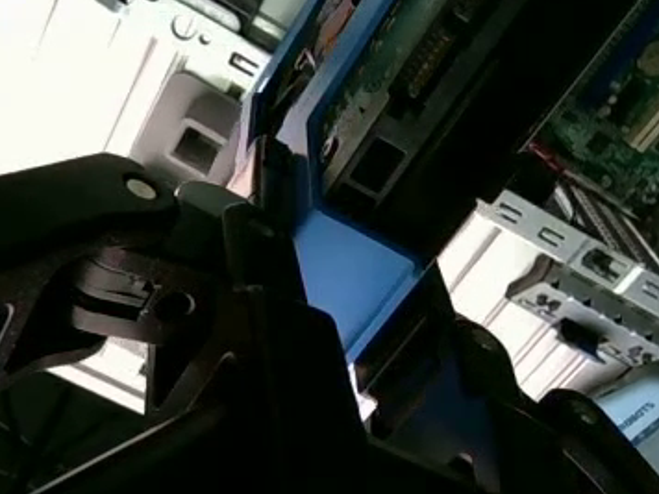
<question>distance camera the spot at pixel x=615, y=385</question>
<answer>551 millimeters.</answer>
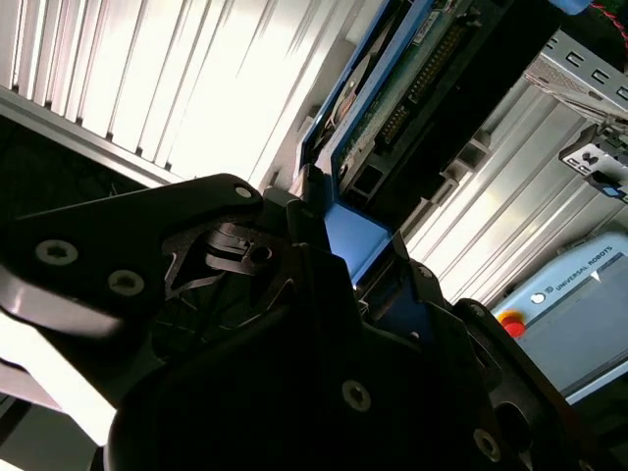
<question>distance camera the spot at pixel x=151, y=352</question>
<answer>71 millimeters.</answer>
